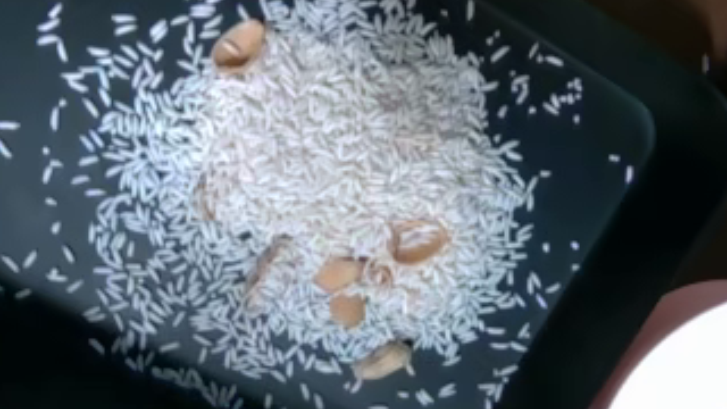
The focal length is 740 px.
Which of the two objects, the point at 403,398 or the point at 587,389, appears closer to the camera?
the point at 587,389

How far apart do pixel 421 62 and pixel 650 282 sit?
0.334 ft

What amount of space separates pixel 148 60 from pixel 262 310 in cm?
8.9

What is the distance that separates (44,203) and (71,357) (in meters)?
0.052

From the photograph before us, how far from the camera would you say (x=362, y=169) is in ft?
0.800

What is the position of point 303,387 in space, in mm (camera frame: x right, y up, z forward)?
(-20, -64, 263)

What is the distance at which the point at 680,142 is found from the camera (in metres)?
0.235

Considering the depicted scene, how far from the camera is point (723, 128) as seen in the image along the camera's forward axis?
0.211m

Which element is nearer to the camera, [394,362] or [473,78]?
[473,78]

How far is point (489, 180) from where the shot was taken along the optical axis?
24.8 cm

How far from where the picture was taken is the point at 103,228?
24.9cm

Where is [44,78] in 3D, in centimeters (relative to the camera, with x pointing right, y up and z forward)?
(-9.8, 3.9, 23.9)

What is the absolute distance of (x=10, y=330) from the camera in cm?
25.4

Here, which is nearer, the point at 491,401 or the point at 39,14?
the point at 39,14

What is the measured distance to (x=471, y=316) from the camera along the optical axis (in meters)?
0.259

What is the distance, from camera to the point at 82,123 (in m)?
0.242

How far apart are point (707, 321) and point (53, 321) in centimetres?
22.7

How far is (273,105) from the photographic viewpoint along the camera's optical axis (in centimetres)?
24.0

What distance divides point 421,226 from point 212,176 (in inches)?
2.75

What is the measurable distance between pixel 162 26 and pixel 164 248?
71 millimetres

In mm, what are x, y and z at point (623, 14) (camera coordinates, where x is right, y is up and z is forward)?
(88, 64, 241)
